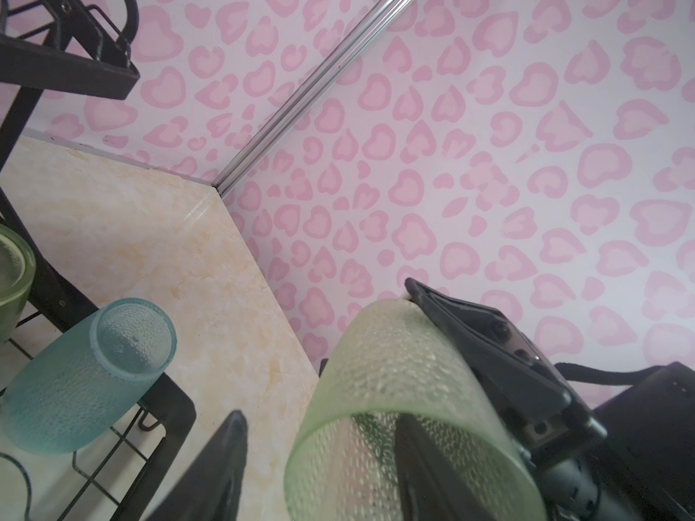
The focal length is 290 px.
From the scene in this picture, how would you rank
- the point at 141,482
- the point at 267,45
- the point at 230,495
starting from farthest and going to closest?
the point at 267,45
the point at 141,482
the point at 230,495

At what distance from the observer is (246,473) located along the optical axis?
0.355 meters

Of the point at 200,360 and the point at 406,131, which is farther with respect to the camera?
the point at 406,131

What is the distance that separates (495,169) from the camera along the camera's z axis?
566 mm

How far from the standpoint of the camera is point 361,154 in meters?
0.632

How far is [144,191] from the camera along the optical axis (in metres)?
0.467

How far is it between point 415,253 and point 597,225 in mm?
296

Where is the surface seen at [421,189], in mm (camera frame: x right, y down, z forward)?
(146, -133, 603)

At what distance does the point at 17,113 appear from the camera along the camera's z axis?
0.584ft

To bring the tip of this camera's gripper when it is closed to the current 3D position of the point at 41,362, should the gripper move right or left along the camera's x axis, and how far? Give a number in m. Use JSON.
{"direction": "left", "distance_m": 0.203}

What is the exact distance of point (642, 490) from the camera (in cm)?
17.6

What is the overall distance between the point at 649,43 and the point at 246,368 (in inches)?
31.17

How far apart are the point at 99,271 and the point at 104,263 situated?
1.4 cm

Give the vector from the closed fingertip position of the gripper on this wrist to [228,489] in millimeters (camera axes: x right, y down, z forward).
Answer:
(-22, 6, -22)

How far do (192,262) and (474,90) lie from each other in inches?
23.21

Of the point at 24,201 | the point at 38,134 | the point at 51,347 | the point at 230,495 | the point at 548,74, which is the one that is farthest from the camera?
the point at 548,74

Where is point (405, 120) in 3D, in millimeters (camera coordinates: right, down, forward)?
(113, -265, 604)

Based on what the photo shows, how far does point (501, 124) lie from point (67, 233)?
691 mm

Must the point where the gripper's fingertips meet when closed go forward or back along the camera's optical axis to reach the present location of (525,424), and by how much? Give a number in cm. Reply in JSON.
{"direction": "forward", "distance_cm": 5.9}

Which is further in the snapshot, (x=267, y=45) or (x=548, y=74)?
(x=548, y=74)

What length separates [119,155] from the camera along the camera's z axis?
479 mm

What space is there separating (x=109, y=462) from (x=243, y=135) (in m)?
0.596

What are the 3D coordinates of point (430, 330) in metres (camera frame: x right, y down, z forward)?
(0.038, 0.030, 0.139)

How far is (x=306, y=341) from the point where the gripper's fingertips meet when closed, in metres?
0.619

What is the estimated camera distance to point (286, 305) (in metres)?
0.704

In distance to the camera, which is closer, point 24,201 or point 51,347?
point 51,347

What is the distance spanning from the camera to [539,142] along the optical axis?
546mm
